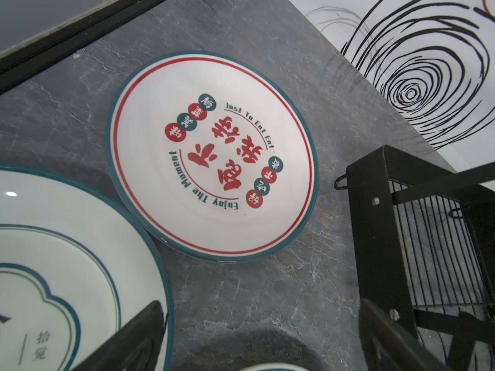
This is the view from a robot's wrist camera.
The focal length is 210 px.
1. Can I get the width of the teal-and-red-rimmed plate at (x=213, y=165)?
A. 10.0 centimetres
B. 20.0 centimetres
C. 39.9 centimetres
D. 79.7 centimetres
B
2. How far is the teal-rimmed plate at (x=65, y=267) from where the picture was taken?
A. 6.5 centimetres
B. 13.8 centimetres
B
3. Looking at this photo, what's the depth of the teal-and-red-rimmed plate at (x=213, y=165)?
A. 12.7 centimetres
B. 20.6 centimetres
B
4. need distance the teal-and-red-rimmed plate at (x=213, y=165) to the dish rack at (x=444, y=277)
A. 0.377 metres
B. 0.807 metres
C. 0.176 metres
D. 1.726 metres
A
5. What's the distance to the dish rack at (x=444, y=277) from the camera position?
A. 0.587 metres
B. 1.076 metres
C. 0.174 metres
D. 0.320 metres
D
